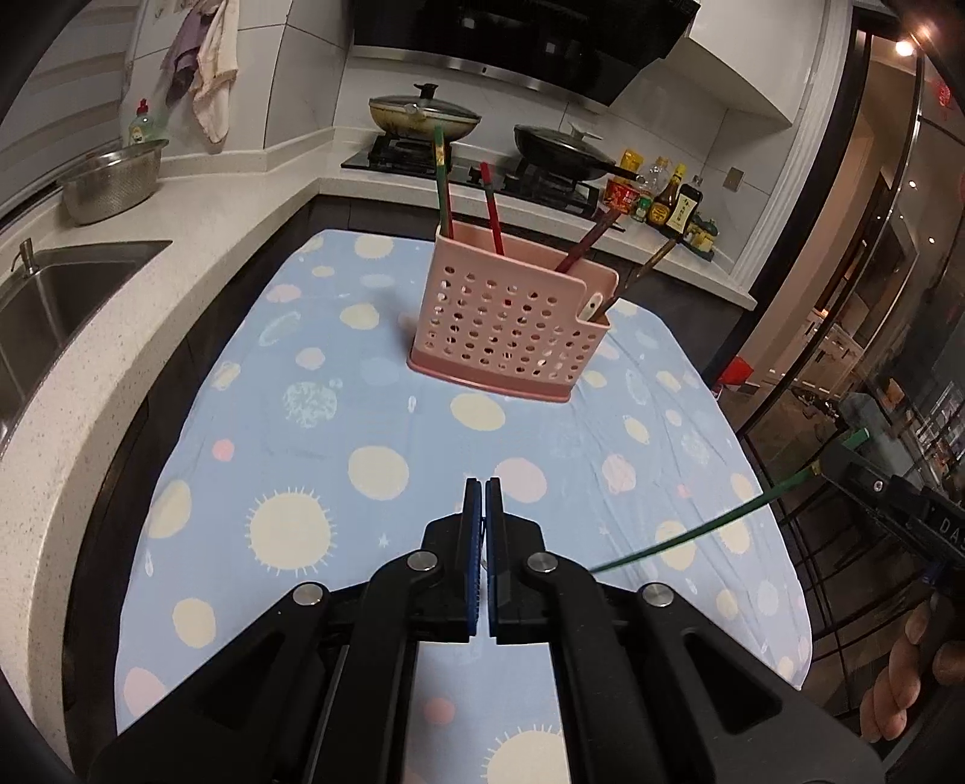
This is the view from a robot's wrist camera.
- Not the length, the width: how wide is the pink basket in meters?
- Around 0.177 meters.
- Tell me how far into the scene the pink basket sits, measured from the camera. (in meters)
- Around 0.342 meters.
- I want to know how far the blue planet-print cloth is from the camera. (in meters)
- Around 0.272 meters.
